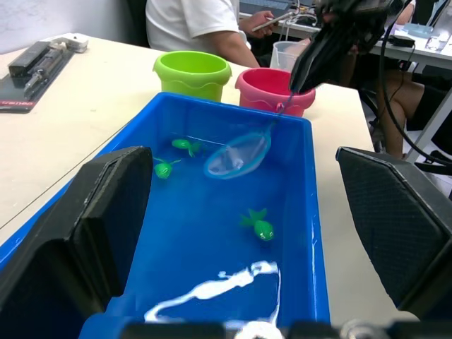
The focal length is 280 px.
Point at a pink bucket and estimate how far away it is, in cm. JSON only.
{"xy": [261, 98], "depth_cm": 35.3}
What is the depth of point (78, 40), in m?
0.667
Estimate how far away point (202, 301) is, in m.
0.213
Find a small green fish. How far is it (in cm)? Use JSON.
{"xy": [164, 169], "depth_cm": 32.0}
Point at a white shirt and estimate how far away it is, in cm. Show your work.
Location: (176, 22)
Endpoints: (147, 26), (238, 26)
Span in the image = 238 - 147 = 91 px
Physical span ≈ 30.0 cm
Distance = focal length · physical span / span in the image = 280 · 30.0 / 91 = 92.3 cm
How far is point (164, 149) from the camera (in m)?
0.362
